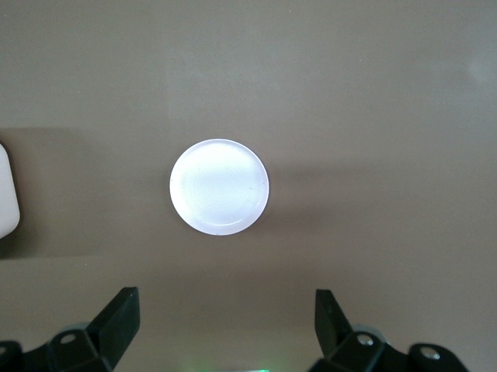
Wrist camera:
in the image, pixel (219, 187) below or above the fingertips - above
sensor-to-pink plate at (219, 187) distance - 57.7 cm
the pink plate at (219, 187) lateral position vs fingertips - left 4.5 cm
